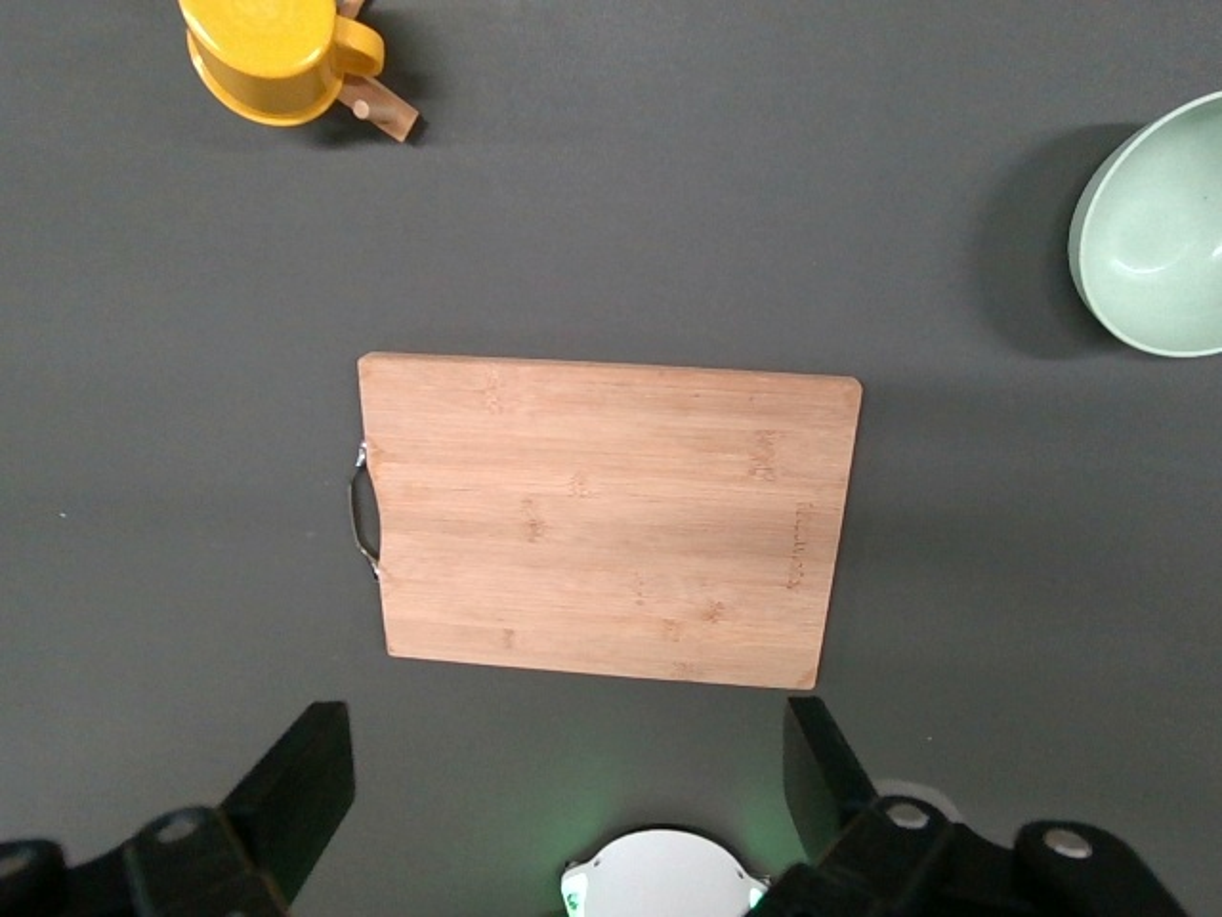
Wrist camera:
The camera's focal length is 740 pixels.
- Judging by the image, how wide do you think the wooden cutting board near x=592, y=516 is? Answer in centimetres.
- 32.4cm
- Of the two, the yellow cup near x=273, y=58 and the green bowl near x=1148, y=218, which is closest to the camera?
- the yellow cup
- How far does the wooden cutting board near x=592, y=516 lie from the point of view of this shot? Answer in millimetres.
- 519mm
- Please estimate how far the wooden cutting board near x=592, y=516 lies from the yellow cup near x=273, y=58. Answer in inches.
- 12.6in
